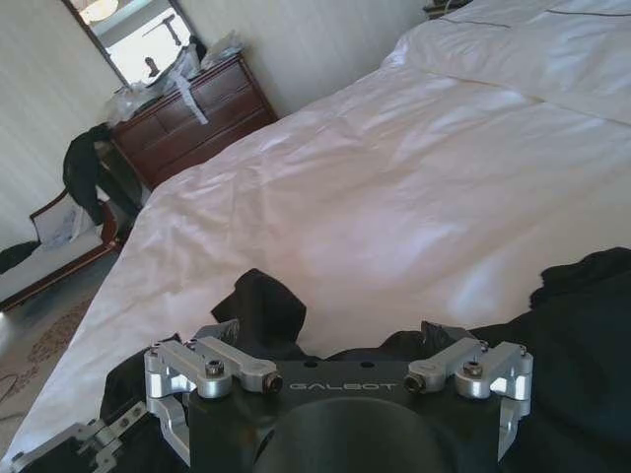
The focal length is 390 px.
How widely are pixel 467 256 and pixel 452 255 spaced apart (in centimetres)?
2.0

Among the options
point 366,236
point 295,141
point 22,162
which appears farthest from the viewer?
point 22,162

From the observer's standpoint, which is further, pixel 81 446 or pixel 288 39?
pixel 288 39

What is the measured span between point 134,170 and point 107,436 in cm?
308.9

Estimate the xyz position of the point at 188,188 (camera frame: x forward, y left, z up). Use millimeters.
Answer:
(1374, 434, 181)

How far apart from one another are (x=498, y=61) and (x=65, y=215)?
11.010ft

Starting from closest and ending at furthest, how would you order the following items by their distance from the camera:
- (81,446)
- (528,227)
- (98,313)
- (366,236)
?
(81,446) → (528,227) → (366,236) → (98,313)

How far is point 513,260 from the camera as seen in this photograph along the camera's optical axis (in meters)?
0.406

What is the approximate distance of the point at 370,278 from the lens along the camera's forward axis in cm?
51.2

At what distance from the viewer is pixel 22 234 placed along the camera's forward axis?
347.4cm

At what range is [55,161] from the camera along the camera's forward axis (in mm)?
3250

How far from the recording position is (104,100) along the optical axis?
3099 millimetres

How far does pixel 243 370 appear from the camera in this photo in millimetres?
133

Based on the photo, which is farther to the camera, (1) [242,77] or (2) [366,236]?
(1) [242,77]

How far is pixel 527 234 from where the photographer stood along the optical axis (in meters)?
0.423

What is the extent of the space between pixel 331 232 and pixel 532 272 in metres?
0.315

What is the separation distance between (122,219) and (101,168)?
425 mm

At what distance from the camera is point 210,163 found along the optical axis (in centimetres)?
152.3

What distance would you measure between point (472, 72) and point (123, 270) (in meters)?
0.971

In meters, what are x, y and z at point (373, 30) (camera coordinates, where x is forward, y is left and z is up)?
(3.166, -0.515, 1.731)

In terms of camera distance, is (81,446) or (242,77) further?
(242,77)

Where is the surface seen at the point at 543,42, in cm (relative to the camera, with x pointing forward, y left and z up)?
(68.6, -41.8, 35.3)

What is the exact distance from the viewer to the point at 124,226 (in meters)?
2.932
